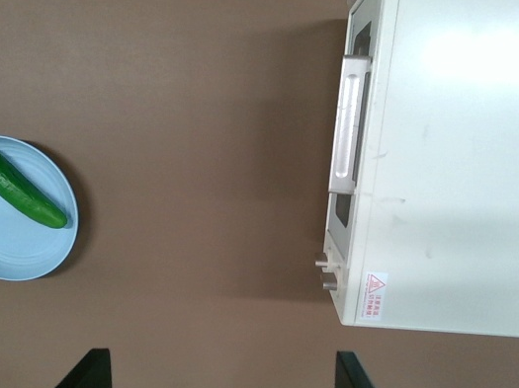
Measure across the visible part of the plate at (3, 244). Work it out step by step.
True size ≈ 22.5 cm
Opposite edges: (5, 136), (5, 278)
Apparent size = 278 - 136 = 142 px
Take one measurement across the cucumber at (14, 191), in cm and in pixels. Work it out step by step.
True size ≈ 4.2 cm
Opposite edges: (6, 200), (27, 179)
Apparent size = sqrt((27 - 6)^2 + (200 - 179)^2) = 30 px
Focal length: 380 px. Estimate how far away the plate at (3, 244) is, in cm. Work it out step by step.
Depth = focal length * true size / apparent size = 380 * 22.5 / 142 = 60.2 cm
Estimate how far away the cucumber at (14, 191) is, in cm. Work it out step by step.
Depth = focal length * true size / apparent size = 380 * 4.2 / 30 = 53.2 cm
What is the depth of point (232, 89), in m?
0.55
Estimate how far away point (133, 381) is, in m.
0.67
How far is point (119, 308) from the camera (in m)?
0.64
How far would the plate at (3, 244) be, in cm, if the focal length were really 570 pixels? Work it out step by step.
Depth = focal length * true size / apparent size = 570 * 22.5 / 142 = 90.3 cm
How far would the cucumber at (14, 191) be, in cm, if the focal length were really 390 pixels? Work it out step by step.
Depth = focal length * true size / apparent size = 390 * 4.2 / 30 = 54.6 cm
